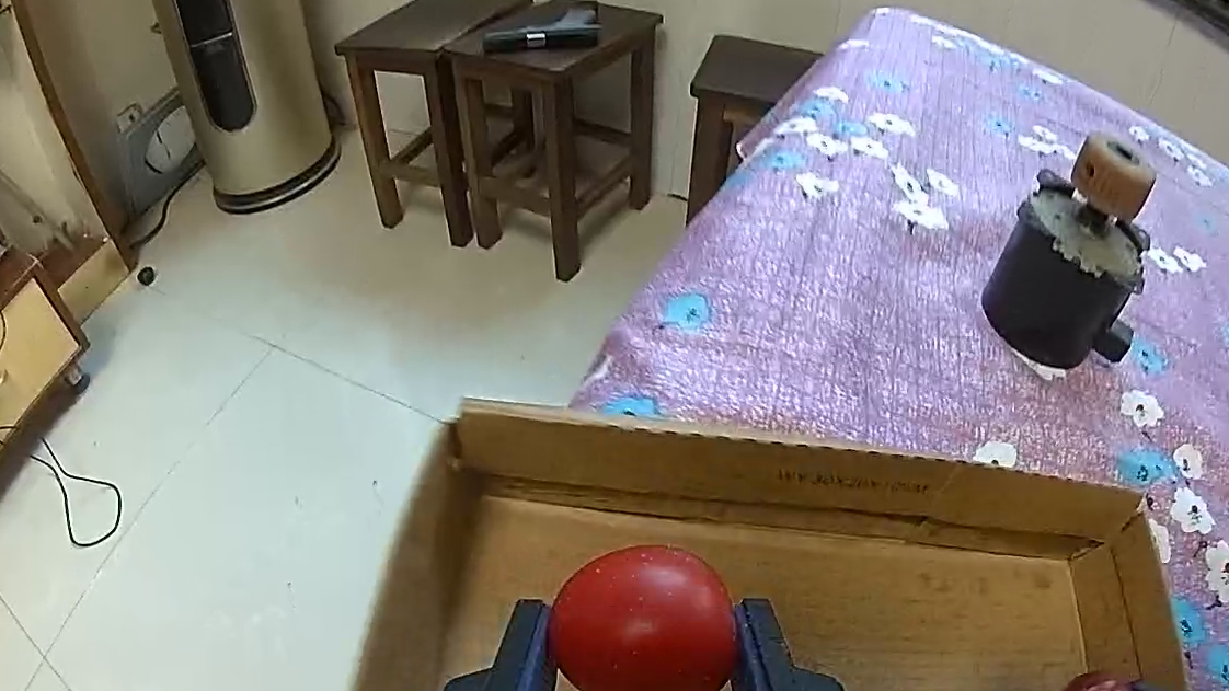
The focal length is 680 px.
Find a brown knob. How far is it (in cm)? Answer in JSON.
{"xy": [1114, 180], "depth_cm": 19.6}
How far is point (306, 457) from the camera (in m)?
1.093
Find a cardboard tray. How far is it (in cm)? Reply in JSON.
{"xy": [950, 589], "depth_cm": 18.2}
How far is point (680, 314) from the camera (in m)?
0.243
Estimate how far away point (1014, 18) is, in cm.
86.0
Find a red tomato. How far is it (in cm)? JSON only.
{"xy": [640, 634], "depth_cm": 10.2}
